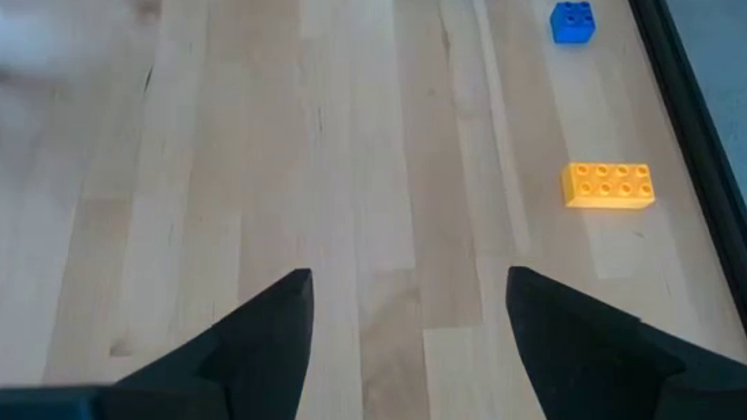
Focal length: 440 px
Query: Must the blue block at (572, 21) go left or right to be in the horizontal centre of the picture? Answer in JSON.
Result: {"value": "left"}
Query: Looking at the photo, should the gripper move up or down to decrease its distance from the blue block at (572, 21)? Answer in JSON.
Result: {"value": "up"}
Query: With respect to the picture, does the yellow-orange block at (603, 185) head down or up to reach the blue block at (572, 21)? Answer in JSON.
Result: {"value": "up"}
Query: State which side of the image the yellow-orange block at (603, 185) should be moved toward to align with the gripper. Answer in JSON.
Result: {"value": "left"}
